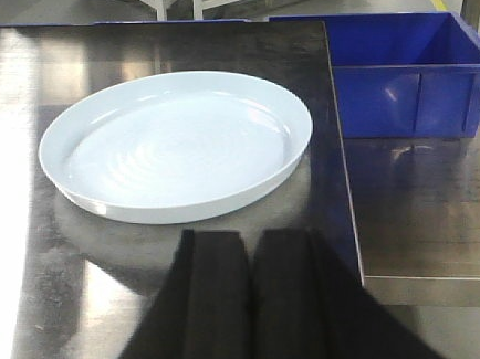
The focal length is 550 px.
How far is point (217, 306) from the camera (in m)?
0.086
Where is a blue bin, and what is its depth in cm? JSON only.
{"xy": [410, 71], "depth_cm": 110.0}
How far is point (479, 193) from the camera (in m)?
1.009
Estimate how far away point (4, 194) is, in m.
0.352
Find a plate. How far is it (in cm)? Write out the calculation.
Pixel: (179, 146)
Edges: (40, 161), (310, 134)
Apparent span = √((310 - 40)² + (161 - 134)²) = 271 px
Actual span ≈ 17.5 cm
Depth = focal length · actual span / apparent span = 550 · 17.5 / 271 = 35.5 cm
